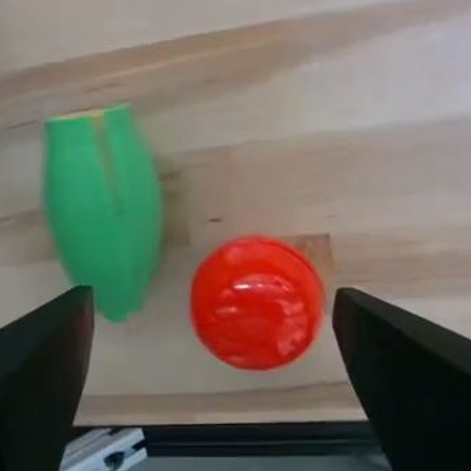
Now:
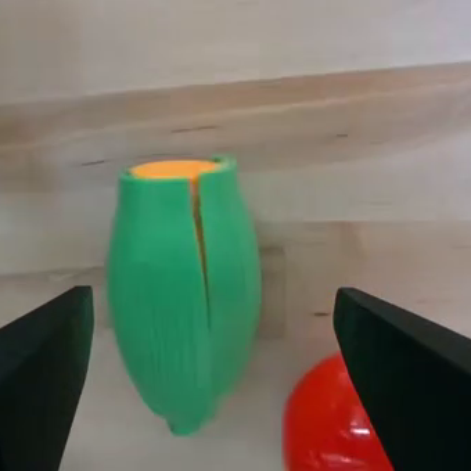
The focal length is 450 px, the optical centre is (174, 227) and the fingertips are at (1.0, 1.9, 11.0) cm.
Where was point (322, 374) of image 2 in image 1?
[212, 255]
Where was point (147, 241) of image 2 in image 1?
[70, 173]
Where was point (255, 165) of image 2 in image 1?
[149, 110]
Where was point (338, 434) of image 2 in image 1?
[227, 293]
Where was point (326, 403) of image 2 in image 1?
[216, 274]
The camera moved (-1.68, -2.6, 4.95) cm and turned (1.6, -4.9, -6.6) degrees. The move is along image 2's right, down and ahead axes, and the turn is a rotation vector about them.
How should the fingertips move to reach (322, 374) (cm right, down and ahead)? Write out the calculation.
Match in image 1: (212, 255)
Lens distortion: small
Without the rotation = (212, 255) rotated by (-1.6, 4.9, 6.6) degrees = (247, 274)
Disparity in y = 274 - 374 = -100 px
Pixels from centre = 274 - 227 = 47 px
Depth = (focal length * move down - pixels from centre * move ahead) / disparity = (450 * (-2.6) - 47 * 4.95) / (-100) = (-1170 - 232.65) / (-100) = -1402.65 / (-100) = 14.0 cm
Right of the camera = (x - centre x) * depth / focal length = (322 - 174) * 14.0 / 450 = 4.6 cm
Down from the camera = (y - centre y) * depth / focal length = (374 - 227) * 14.0 / 450 = 4.6 cm
From the fingertips = (right, down, depth) - fingertips = (4.6, 4.6, 14.0) - (1.0, 1.9, 11.0) = (3.6, 2.7, 3.0) cm
Between the fingers? no
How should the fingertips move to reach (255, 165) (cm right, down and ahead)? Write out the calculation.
Match in image 1: (149, 110)
Lens distortion: small
Without the rotation = (149, 110) rotated by (-1.6, 4.9, 6.6) degrees = (200, 123)
Disparity in x = 200 - 255 = -55 px
Pixels from centre = 200 - 174 = 26 px
Depth = (focal length * move right - pixels from centre * move ahead) / disparity = (450 * (-1.68) - 26 * 4.95) / (-55) = (-756 - 128.7) / (-55) = -884.7 / (-55) = 16.1 cm
Right of the camera = (x - centre x) * depth / focal length = (255 - 174) * 16.1 / 450 = 2.9 cm
Down from the camera = (y - centre y) * depth / focal length = (165 - 227) * 16.1 / 450 = -2.2 cm
From the fingertips = (right, down, depth) - fingertips = (2.9, -2.2, 16.1) - (1.0, 1.9, 11.0) = (1.9, -4.1, 5.1) cm
Between the fingers? no
